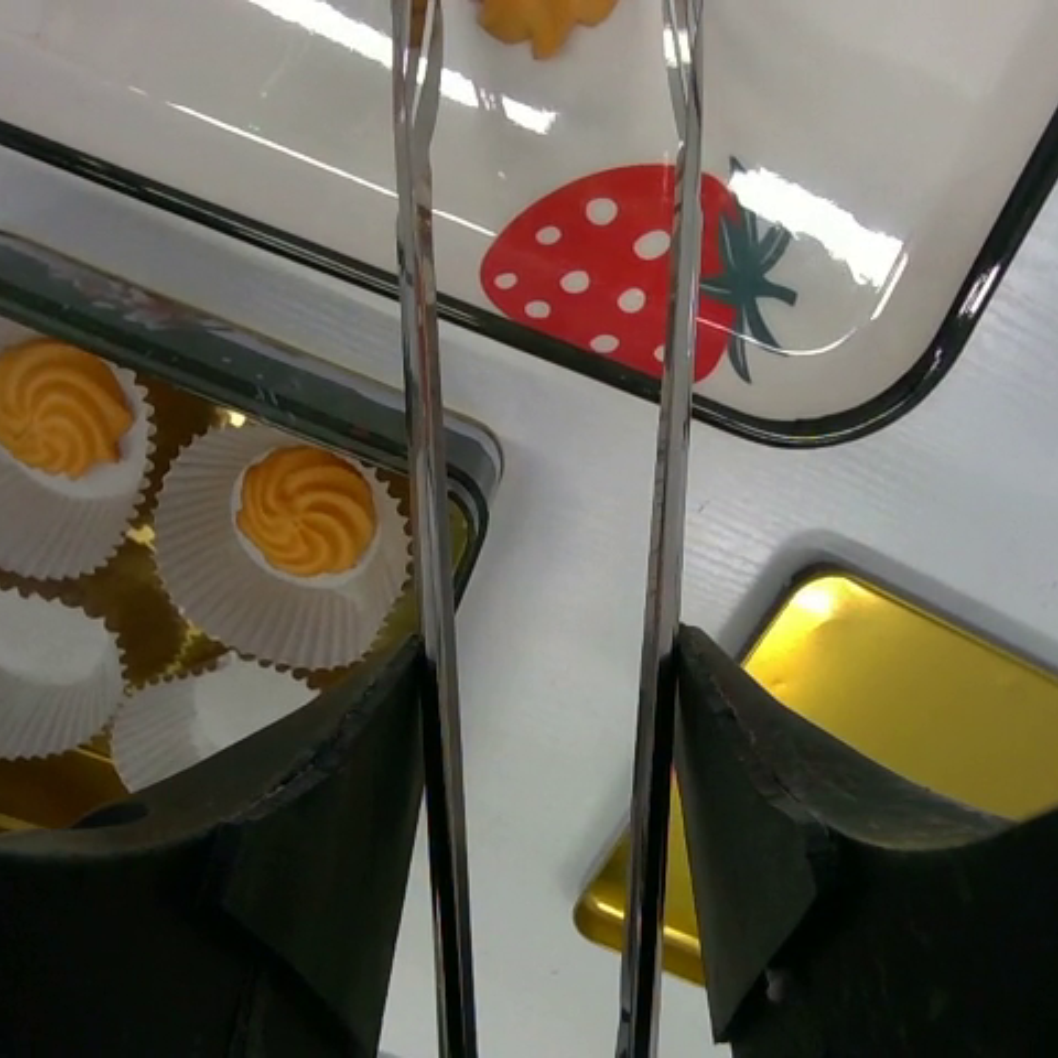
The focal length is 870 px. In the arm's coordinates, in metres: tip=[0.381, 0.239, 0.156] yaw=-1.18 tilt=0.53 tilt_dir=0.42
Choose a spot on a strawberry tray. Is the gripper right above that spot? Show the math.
Strawberry tray: at (889, 137)
Where the gripper would land: (573, 461)
Offset right in the image ~ 0.084 m
Offset up in the image ~ 0.090 m
Image right, in the arm's axes = (cos(yaw), sin(yaw)) = (cos(-1.18), sin(-1.18)) = (0.381, -0.925)
Image up, in the arm's axes = (-sin(yaw), cos(yaw)) = (0.925, 0.381)
Move = offset right * image right + offset up * image up = 0.084 * (0.381, -0.925) + 0.090 * (0.925, 0.381) = (0.115, -0.043) m
Goal = tip + move = (0.381, 0.239) + (0.115, -0.043) = (0.496, 0.196) m
Distance to move = sqrt(0.115**2 + (-0.043)**2) = 0.123 m
Lined up (within 0.02 m)? 0.123 >= 0.02, so no
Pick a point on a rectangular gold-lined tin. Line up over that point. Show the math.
Rectangular gold-lined tin: at (957, 715)
Where the gripper would land: (573, 461)
Offset right in the image ~ 0.130 m
Offset up in the image ~ -0.091 m
Image right, in the arm's axes = (cos(yaw), sin(yaw)) = (cos(-1.18), sin(-1.18)) = (0.381, -0.925)
Image up, in the arm's axes = (-sin(yaw), cos(yaw)) = (0.925, 0.381)
Move = offset right * image right + offset up * image up = 0.130 * (0.381, -0.925) + (-0.091) * (0.925, 0.381) = (-0.035, -0.155) m
Goal = tip + move = (0.381, 0.239) + (-0.035, -0.155) = (0.346, 0.084) m
Distance to move = sqrt((-0.035)**2 + (-0.155)**2) = 0.159 m
Lined up before moving (within 0.02 m)? 0.159 >= 0.02, so no
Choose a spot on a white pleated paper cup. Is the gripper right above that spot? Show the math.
White pleated paper cup: at (45, 527)
Where the gripper would land: (573, 461)
Offset right in the image ~ -0.160 m
Offset up in the image ~ -0.014 m
Image right, in the arm's axes = (cos(yaw), sin(yaw)) = (cos(-1.18), sin(-1.18)) = (0.381, -0.925)
Image up, in the arm's axes = (-sin(yaw), cos(yaw)) = (0.925, 0.381)
Move = offset right * image right + offset up * image up = -0.160 * (0.381, -0.925) + (-0.014) * (0.925, 0.381) = (-0.074, 0.143) m
Goal = tip + move = (0.381, 0.239) + (-0.074, 0.143) = (0.307, 0.382) m
Distance to move = sqrt((-0.074)**2 + 0.143**2) = 0.161 m
Lined up (within 0.02 m)? 0.161 >= 0.02, so no
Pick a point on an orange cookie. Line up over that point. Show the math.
Orange cookie: at (56, 402)
Where the gripper would land: (573, 461)
Offset right in the image ~ -0.149 m
Offset up in the image ~ 0.024 m
Image right, in the arm's axes = (cos(yaw), sin(yaw)) = (cos(-1.18), sin(-1.18)) = (0.381, -0.925)
Image up, in the arm's axes = (-sin(yaw), cos(yaw)) = (0.925, 0.381)
Move = offset right * image right + offset up * image up = -0.149 * (0.381, -0.925) + 0.024 * (0.925, 0.381) = (-0.035, 0.147) m
Goal = tip + move = (0.381, 0.239) + (-0.035, 0.147) = (0.346, 0.386) m
Distance to move = sqrt((-0.035)**2 + 0.147**2) = 0.151 m
Lined up before moving (within 0.02 m)? 0.151 >= 0.02, so no
